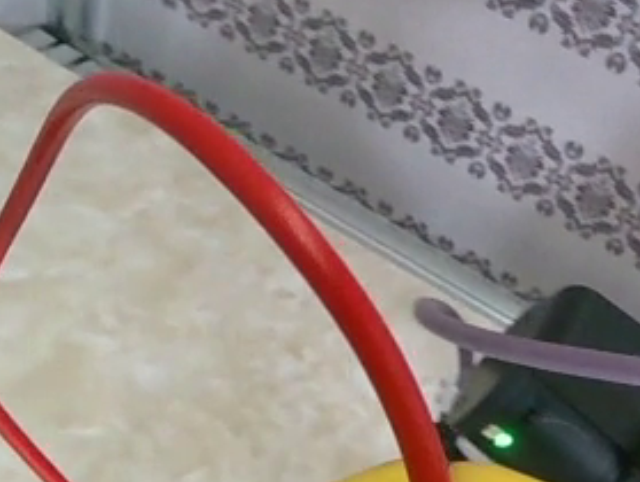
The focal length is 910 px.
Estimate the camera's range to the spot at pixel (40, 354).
Close to 54.1 cm.
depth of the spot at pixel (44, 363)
It's about 53.7 cm away.
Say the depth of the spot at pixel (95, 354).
Estimated at 54.9 cm.
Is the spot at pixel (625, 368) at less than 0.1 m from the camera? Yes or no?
No.
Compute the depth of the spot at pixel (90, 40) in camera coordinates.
About 82.1 cm from the camera.
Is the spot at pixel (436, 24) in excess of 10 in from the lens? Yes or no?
Yes.
